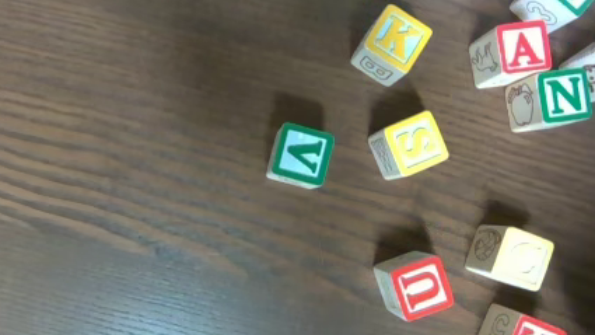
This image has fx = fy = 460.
Q1. If the green-edged wooden cube @ (304, 143) marks the destination, how far should the yellow block @ (398, 38) travel left/right, up/down and forward/back as the camera sees it?
A1. Left: 5.5 cm, down: 6.1 cm, back: 0.3 cm.

Q2. Is the yellow block @ (398, 38) narrow enough to fit between the fingers when they open to 1.5 cm?
A2. No.

Q3. Can you confirm whether the green-edged wooden cube @ (304, 143) is narrower than 1.9 cm?
A3. No.

